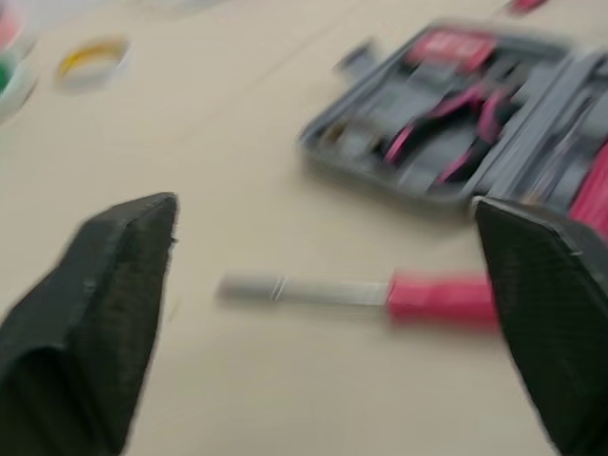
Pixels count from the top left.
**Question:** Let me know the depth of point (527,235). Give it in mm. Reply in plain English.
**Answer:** In this image, the depth of point (527,235) is roughly 78 millimetres.

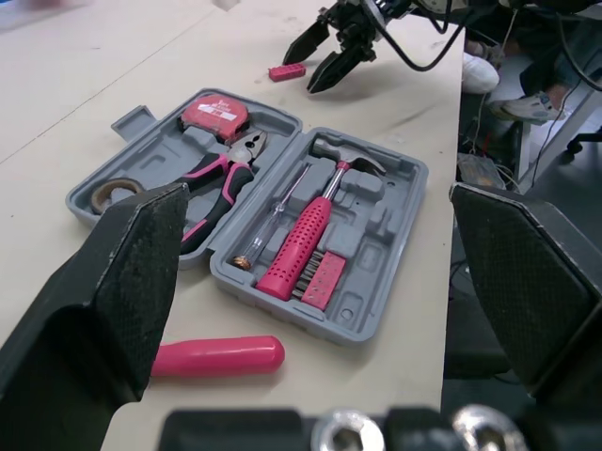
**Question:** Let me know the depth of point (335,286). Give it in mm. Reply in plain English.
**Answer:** In this image, the depth of point (335,286) is roughly 255 millimetres.

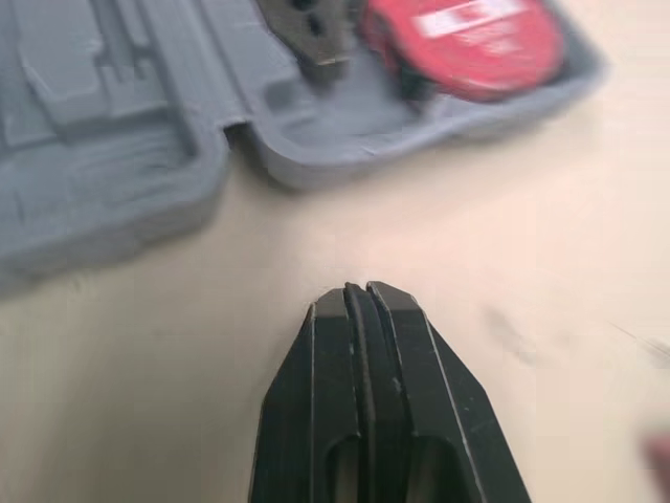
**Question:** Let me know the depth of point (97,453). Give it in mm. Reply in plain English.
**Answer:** In this image, the depth of point (97,453) is roughly 89 millimetres.

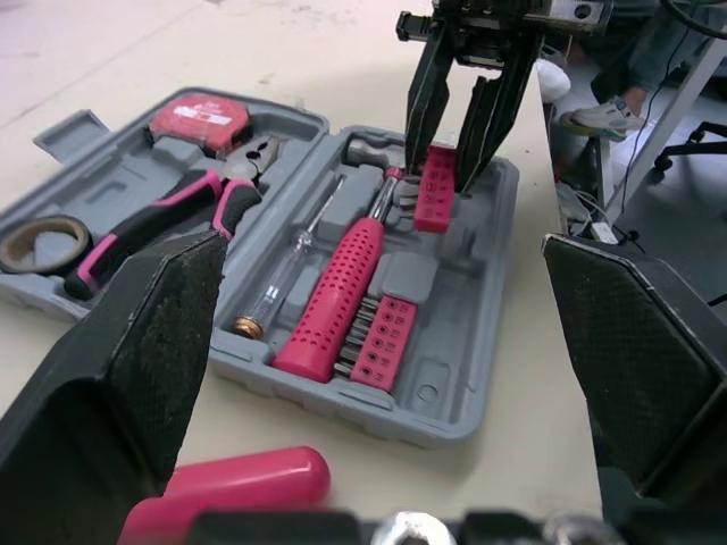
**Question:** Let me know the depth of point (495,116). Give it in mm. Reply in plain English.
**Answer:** In this image, the depth of point (495,116) is roughly 209 millimetres.

